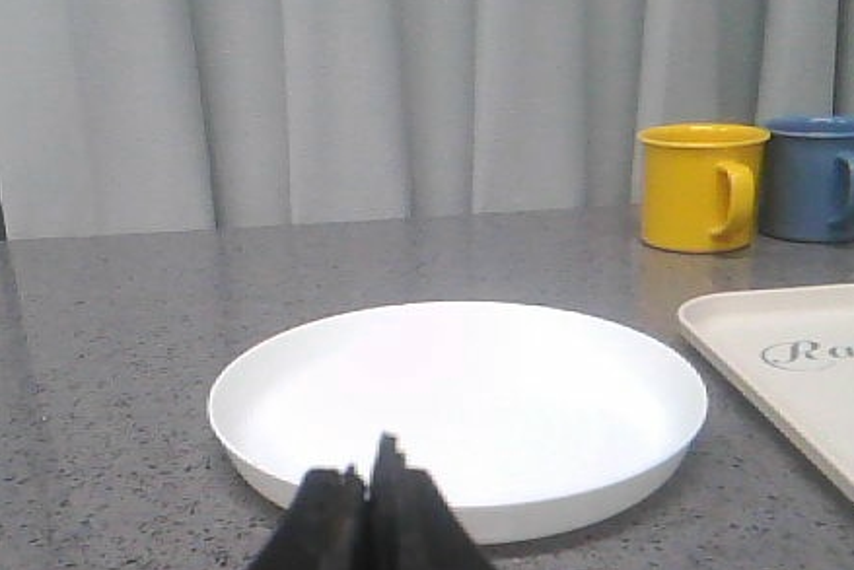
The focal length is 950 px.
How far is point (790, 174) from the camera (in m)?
0.58
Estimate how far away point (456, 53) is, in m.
0.68
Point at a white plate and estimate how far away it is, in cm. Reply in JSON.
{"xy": [458, 403], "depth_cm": 39.2}
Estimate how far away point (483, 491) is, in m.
0.32
